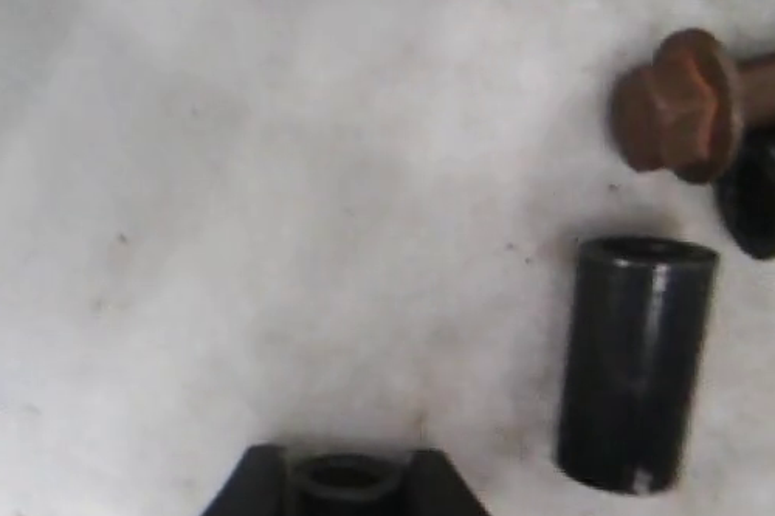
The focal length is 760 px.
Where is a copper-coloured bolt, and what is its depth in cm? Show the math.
Position in the image: (682, 107)
Edge pixels: (711, 180), (724, 49)
Apparent size = √((724 − 711)² + (180 − 49)²) = 132 px
Real size ≈ 1.6 cm
Depth = focal length × real size ÷ apparent size = 760 × 1.6 ÷ 132 = 9.2 cm
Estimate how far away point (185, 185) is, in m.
0.111
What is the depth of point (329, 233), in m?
0.113
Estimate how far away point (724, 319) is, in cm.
11.6
